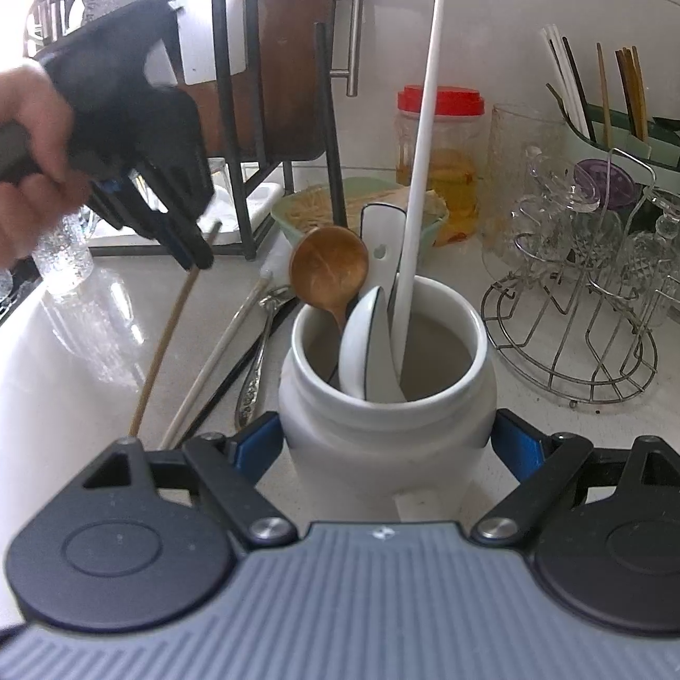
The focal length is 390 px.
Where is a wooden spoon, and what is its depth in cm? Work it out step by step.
Position in the image: (328, 265)
Edge pixels: (311, 306), (345, 228)
Size in the image = √((345 - 311)² + (306 - 228)²) = 85 px
Actual size ≈ 2.5 cm
Depth = focal length × actual size / size in the image = 390 × 2.5 / 85 = 11.5 cm
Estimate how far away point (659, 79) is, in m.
0.322
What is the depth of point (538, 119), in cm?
39.4
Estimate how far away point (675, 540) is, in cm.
4.3
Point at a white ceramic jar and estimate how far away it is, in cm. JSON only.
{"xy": [366, 461], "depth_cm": 9.5}
